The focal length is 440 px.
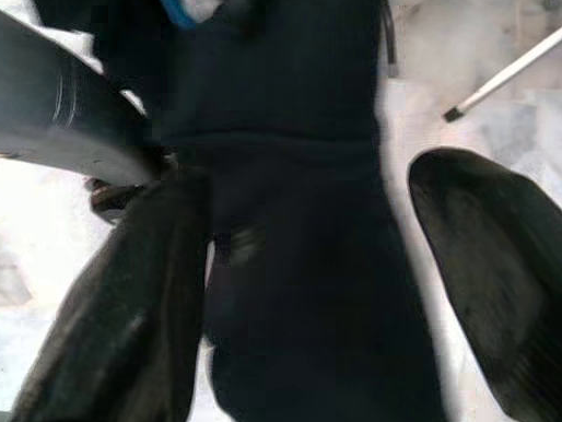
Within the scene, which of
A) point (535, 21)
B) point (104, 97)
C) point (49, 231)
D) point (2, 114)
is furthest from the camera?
point (535, 21)

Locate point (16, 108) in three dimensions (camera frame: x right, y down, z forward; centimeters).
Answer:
(-18.2, -7.0, 29.5)

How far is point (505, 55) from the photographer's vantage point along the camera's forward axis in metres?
0.989

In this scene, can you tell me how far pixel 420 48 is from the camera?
0.984 m

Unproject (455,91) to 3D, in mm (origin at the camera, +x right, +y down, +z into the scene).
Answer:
(376, -259, 954)

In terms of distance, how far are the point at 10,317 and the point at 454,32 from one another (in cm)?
109.8

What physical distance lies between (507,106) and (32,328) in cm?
105.0

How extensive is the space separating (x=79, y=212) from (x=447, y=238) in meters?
0.886

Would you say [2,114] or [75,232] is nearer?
[2,114]

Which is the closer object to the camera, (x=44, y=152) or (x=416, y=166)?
(x=416, y=166)

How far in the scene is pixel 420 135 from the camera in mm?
921

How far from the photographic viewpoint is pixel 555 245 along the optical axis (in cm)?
6.2

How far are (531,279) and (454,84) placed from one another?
1001mm

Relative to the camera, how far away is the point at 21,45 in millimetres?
292

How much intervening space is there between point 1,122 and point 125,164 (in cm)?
14.0

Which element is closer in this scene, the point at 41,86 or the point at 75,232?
the point at 41,86

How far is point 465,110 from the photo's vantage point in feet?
2.990

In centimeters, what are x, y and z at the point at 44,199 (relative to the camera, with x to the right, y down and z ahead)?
(-47.2, -2.3, 86.6)

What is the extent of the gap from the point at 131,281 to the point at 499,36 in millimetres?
1150

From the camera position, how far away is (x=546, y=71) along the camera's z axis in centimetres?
98.4

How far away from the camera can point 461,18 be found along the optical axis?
1.013 meters

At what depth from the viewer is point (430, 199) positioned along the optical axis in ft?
0.302

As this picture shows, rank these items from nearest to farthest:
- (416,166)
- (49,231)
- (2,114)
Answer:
(416,166) < (2,114) < (49,231)
